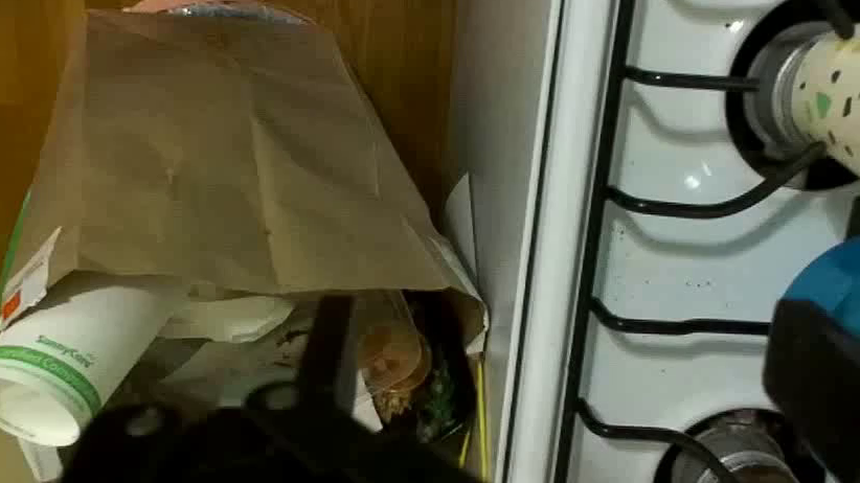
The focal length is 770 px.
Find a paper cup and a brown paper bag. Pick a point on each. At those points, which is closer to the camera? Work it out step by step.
Paper cup: pixel (61, 359), depth ≈ 39.0 cm
Brown paper bag: pixel (224, 181), depth ≈ 49.1 cm
Compare the depths: 39.0 < 49.1
Answer: paper cup
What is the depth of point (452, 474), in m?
0.09
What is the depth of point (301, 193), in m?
0.51
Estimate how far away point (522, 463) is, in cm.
41.9
